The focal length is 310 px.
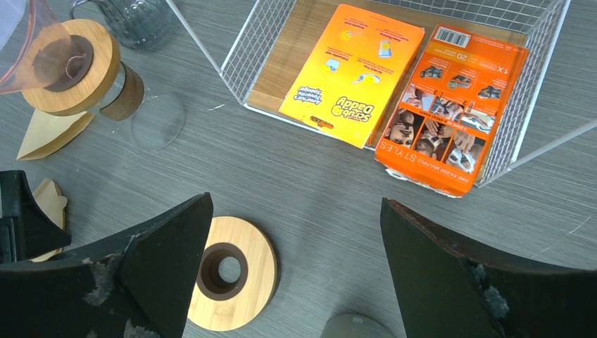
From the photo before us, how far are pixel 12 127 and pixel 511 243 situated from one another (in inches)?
27.52

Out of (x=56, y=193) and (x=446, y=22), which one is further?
(x=56, y=193)

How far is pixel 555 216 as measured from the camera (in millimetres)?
309

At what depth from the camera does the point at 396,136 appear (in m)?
0.322

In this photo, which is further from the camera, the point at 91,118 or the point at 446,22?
the point at 91,118

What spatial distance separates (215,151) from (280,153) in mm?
87

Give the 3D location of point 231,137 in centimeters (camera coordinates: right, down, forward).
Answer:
(-9.0, -4.2, 39.8)

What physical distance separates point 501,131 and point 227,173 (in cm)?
31.1

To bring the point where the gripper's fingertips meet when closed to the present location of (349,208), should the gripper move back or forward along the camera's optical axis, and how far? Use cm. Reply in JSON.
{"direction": "forward", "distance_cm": 19.9}

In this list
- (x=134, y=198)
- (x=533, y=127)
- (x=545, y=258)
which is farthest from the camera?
(x=134, y=198)

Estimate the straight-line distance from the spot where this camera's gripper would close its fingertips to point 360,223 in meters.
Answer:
0.210

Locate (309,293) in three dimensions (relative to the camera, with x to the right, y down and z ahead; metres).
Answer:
(0.010, 0.136, 0.333)

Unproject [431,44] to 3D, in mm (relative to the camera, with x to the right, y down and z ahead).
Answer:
(148, -142, 340)

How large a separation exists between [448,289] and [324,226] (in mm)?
268

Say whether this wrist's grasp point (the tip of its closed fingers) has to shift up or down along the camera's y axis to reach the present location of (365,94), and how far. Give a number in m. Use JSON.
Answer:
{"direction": "up", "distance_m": 0.097}

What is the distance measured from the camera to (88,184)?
419 millimetres

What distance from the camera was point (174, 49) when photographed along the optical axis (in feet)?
1.481

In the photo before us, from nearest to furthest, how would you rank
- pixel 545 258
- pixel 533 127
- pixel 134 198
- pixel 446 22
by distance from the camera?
pixel 545 258 < pixel 533 127 < pixel 446 22 < pixel 134 198

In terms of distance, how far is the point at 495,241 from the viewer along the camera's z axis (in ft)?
1.029

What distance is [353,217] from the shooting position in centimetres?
34.5

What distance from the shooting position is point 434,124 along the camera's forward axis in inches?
12.53

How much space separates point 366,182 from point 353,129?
7.1 cm

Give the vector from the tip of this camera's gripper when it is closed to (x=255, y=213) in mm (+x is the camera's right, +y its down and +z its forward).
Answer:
(-51, 35, 217)

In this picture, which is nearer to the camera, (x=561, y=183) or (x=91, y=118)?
(x=561, y=183)

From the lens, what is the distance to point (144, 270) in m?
0.088

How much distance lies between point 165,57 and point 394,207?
44.2 cm

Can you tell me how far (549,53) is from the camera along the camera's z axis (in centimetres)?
27.2
